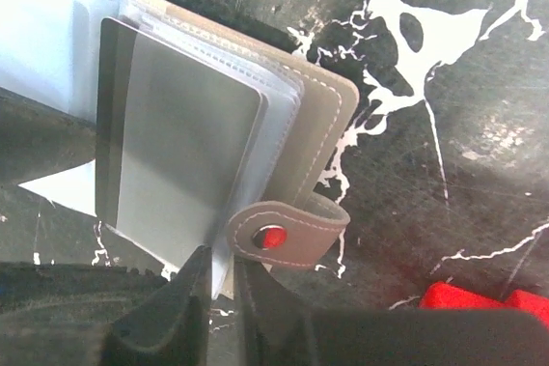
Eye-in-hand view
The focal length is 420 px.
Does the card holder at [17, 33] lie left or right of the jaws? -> left
